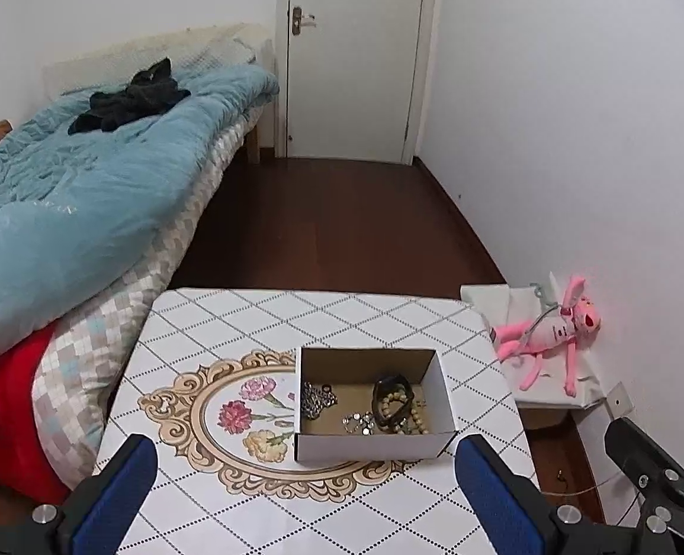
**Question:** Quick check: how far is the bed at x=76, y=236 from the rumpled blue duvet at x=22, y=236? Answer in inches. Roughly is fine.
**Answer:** 4

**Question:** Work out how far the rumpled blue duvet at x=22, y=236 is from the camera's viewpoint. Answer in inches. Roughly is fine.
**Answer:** 15

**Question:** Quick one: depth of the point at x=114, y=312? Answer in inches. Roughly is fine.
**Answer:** 20

